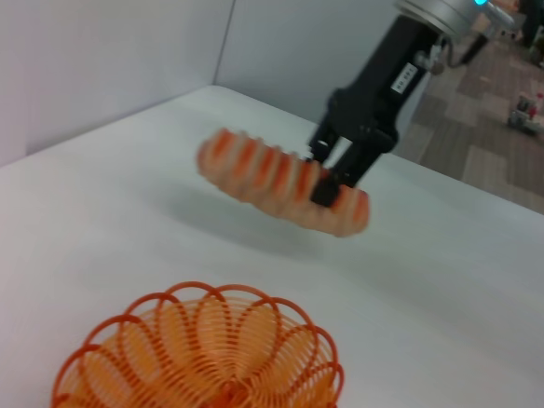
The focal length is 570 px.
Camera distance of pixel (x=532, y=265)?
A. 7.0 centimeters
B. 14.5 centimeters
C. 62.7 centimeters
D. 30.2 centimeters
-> C
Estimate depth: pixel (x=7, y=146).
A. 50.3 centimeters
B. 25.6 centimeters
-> A
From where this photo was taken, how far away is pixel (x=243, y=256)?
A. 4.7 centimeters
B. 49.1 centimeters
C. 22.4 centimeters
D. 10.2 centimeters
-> B
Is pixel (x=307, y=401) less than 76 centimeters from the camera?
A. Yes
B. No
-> A
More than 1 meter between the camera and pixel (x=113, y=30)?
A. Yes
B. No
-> B
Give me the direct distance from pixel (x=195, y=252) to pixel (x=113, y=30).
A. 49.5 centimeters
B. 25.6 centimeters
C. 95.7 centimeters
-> B
